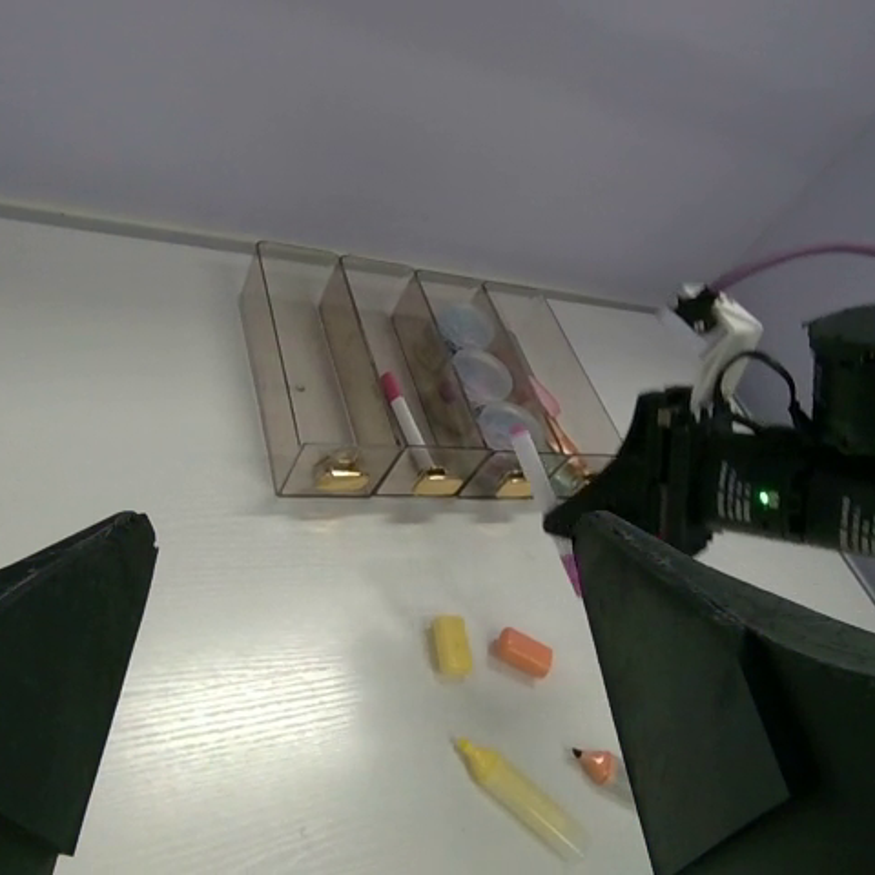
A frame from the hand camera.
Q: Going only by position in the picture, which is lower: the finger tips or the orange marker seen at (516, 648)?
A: the orange marker seen at (516, 648)
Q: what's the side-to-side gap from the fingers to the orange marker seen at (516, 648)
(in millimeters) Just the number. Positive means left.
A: -97
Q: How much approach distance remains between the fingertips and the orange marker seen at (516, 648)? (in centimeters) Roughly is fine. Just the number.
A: 13
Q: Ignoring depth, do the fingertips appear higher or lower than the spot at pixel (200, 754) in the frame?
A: higher
